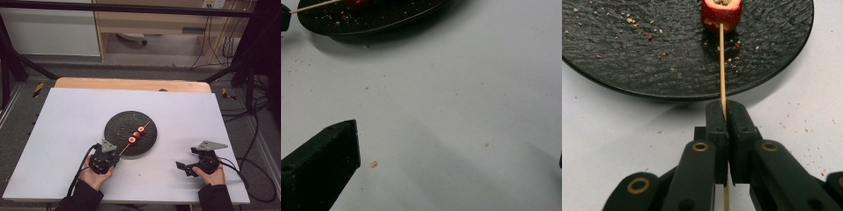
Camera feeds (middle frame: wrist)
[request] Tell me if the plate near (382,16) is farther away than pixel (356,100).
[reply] Yes
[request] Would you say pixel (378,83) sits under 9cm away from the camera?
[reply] No
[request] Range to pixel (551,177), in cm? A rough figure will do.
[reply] Somewhere near 10cm.
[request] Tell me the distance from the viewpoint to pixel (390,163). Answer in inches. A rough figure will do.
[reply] Roughly 5in.
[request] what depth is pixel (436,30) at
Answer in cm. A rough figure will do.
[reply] About 19cm from the camera.
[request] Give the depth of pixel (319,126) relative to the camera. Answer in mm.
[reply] Depth: 158mm.
